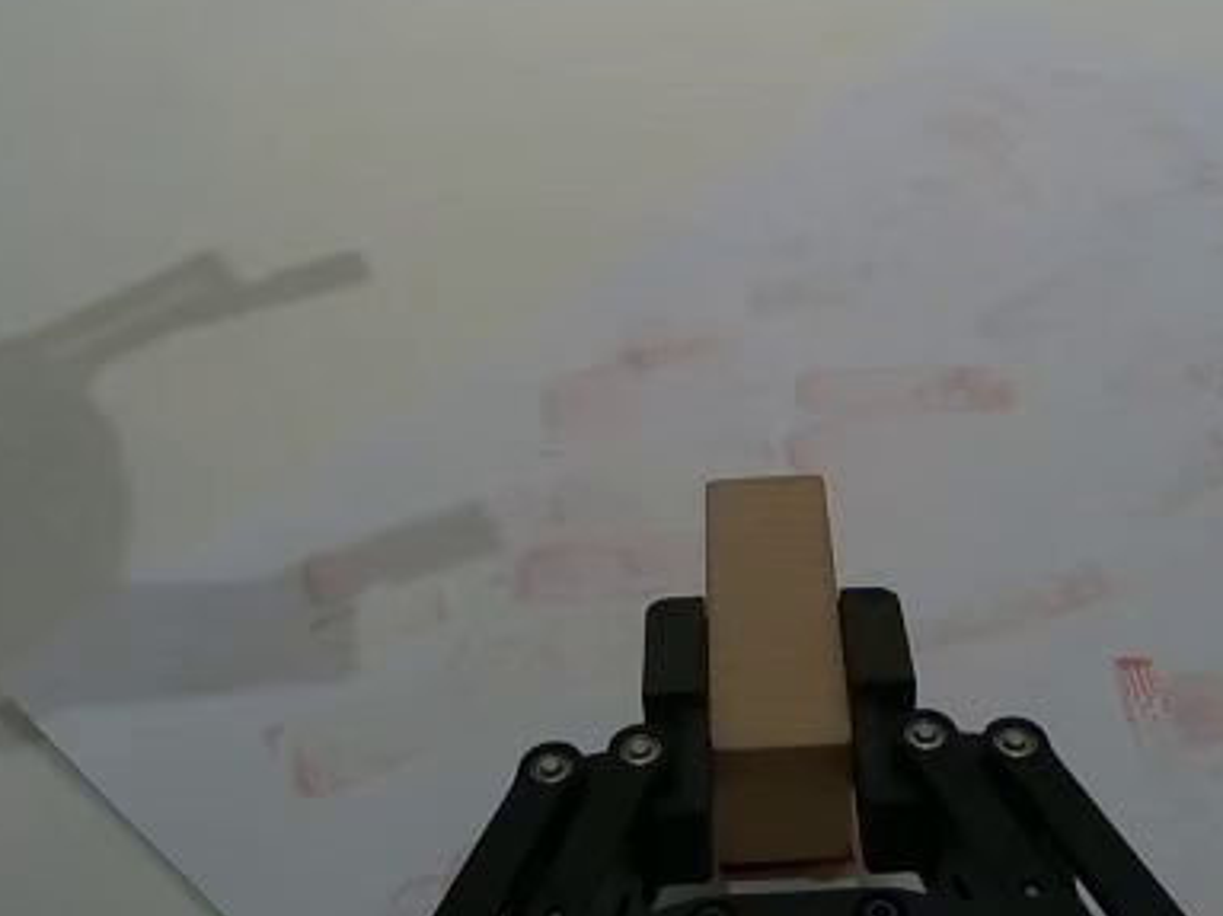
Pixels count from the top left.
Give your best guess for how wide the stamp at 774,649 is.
1.8 centimeters
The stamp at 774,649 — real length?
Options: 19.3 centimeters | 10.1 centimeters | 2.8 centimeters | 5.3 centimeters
5.3 centimeters
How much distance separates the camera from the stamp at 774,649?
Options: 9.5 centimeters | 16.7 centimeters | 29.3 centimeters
16.7 centimeters
